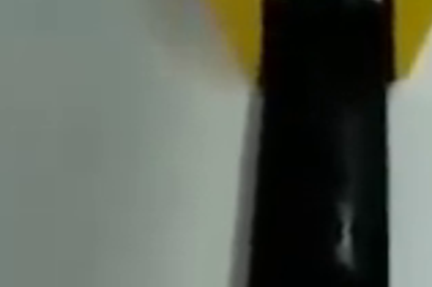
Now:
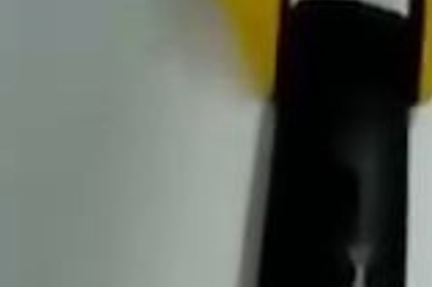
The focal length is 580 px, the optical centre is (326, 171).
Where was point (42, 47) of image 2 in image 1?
[44, 49]
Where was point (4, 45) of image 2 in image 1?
[8, 49]
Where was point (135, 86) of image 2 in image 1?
[132, 79]
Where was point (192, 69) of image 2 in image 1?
[185, 62]
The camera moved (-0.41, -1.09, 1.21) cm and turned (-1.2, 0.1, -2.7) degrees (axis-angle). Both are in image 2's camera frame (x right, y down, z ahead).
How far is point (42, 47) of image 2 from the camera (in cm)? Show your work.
Match in image 1: (44, 49)
Lens distortion: too large to triangulate
Depth by eye ≈ 17.0 cm
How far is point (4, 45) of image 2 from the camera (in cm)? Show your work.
Match in image 1: (8, 49)
Lens distortion: too large to triangulate
Depth by eye ≈ 16.9 cm
